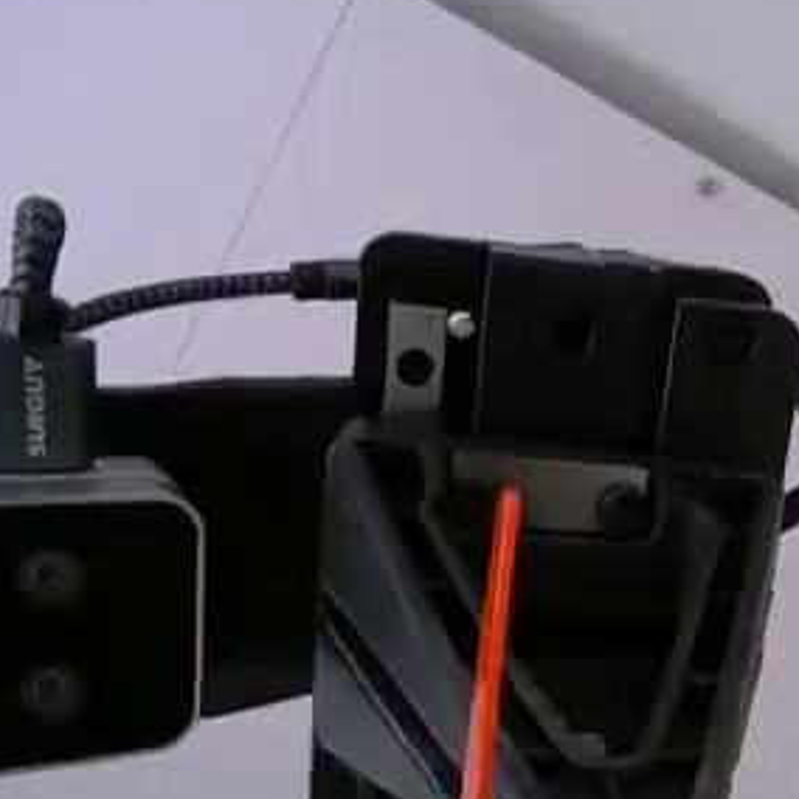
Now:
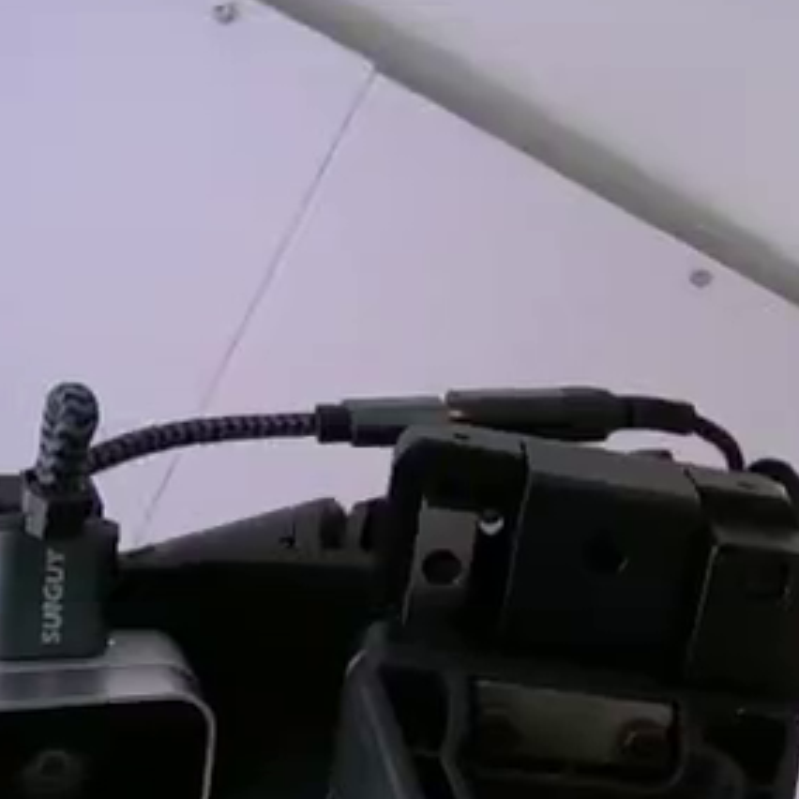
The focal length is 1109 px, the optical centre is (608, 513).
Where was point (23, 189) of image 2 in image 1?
[2, 92]
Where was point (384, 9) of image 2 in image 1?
out of view
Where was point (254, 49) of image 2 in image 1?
out of view
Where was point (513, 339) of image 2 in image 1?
hidden
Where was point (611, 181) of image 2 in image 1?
[616, 84]
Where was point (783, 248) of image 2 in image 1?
[794, 156]
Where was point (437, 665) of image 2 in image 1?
moved
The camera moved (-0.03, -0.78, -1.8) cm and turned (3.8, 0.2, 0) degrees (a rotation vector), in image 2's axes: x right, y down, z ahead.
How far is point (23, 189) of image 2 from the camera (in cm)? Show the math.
Match in image 1: (2, 92)
Lens distortion: too large to triangulate
Estimated depth: about 78.6 cm
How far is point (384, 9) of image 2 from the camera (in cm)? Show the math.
Match in image 1: out of view, so can't triangulate
Estimated depth: about 83.8 cm
